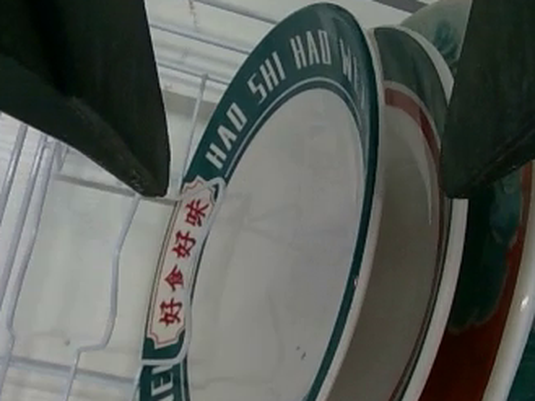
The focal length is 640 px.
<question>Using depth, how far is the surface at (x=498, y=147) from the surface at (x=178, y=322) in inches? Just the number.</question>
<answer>8.9</answer>
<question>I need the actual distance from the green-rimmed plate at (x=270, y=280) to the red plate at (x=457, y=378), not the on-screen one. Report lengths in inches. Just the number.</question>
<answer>4.2</answer>
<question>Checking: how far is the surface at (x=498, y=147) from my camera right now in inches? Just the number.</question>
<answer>4.4</answer>
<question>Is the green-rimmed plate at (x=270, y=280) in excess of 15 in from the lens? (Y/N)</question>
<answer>N</answer>
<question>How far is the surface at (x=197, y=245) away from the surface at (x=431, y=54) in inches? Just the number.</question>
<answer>6.3</answer>
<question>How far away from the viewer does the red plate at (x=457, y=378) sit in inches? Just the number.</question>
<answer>6.0</answer>
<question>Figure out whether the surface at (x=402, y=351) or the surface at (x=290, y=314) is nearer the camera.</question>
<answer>surface at (x=402, y=351)</answer>
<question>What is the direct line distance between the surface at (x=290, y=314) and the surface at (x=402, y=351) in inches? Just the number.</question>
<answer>2.2</answer>
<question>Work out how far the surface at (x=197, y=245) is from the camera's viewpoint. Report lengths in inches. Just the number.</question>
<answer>12.6</answer>
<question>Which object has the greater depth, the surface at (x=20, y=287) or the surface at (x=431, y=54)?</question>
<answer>surface at (x=20, y=287)</answer>
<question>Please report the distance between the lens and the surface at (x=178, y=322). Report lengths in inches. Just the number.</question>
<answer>12.2</answer>
